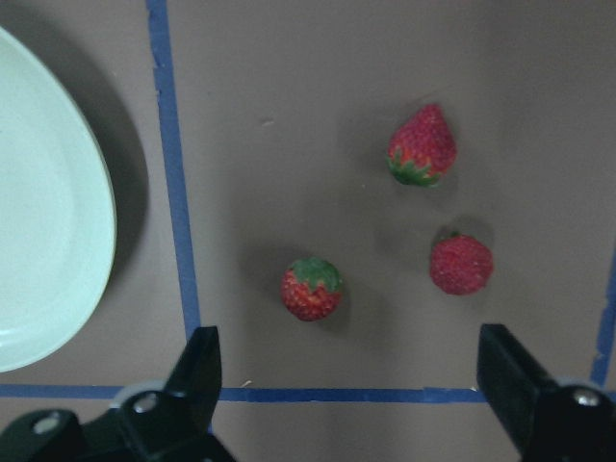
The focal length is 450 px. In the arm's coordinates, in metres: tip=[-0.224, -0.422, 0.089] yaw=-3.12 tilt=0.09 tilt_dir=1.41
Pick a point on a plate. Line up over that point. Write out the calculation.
Plate: pixel (56, 192)
Spot straight below the gripper: (343, 251)
Error right in the picture ~ -0.147 m
Error up in the picture ~ 0.037 m
Picture right, in the arm's axes = (cos(yaw), sin(yaw)) = (cos(-3.12), sin(-3.12)) = (-1.000, -0.022)
Picture up, in the arm's axes = (-sin(yaw), cos(yaw)) = (0.022, -1.000)
Move = error right * picture right + error up * picture up = -0.147 * (-1.000, -0.022) + 0.037 * (0.022, -1.000) = (0.148, -0.034) m
New position = tip + move = (-0.224, -0.422) + (0.148, -0.034) = (-0.076, -0.456) m
Length of the move = sqrt(0.148**2 + (-0.034)**2) = 0.152 m
Already lined up (within 0.02 m)? 0.152 >= 0.02, so no
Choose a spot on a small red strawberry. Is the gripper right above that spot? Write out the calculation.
Small red strawberry: pixel (422, 149)
Spot straight below the gripper: (343, 251)
Error right in the picture ~ 0.035 m
Error up in the picture ~ 0.058 m
Picture right, in the arm's axes = (cos(yaw), sin(yaw)) = (cos(-3.12), sin(-3.12)) = (-1.000, -0.022)
Picture up, in the arm's axes = (-sin(yaw), cos(yaw)) = (0.022, -1.000)
Move = error right * picture right + error up * picture up = 0.035 * (-1.000, -0.022) + 0.058 * (0.022, -1.000) = (-0.034, -0.059) m
New position = tip + move = (-0.224, -0.422) + (-0.034, -0.059) = (-0.258, -0.481) m
Length of the move = sqrt((-0.034)**2 + (-0.059)**2) = 0.068 m
Lined up (within 0.02 m)? 0.068 >= 0.02, so no
